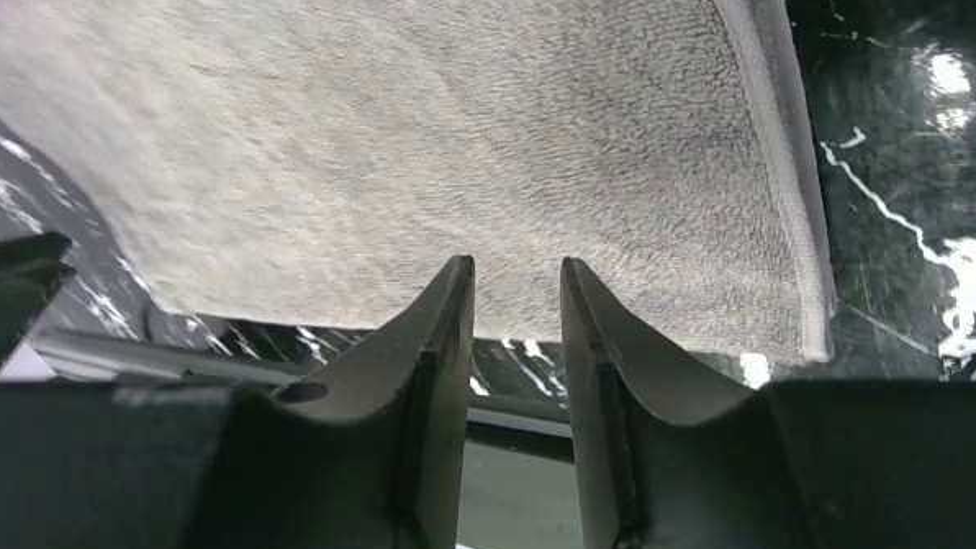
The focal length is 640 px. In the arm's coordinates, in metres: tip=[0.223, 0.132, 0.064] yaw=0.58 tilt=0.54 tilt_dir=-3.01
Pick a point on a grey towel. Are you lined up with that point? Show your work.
Grey towel: at (377, 31)
Spot straight below the gripper: (608, 150)
Error right in the picture ≈ -0.083 m
Error up in the picture ≈ 0.020 m
Picture right, in the arm's axes = (cos(yaw), sin(yaw)) = (cos(0.58), sin(0.58)) = (0.836, 0.548)
Picture up, in the arm's axes = (-sin(yaw), cos(yaw)) = (-0.548, 0.836)
Move = error right × picture right + error up × picture up = -0.083 × (0.836, 0.548) + 0.020 × (-0.548, 0.836) = (-0.080, -0.029) m
New position = tip + move = (0.223, 0.132) + (-0.080, -0.029) = (0.143, 0.103) m
Distance to move = √((-0.080)² + (-0.029)²) = 0.085 m
Lined up (within 0.02 m)? 0.085 ≥ 0.02, so no
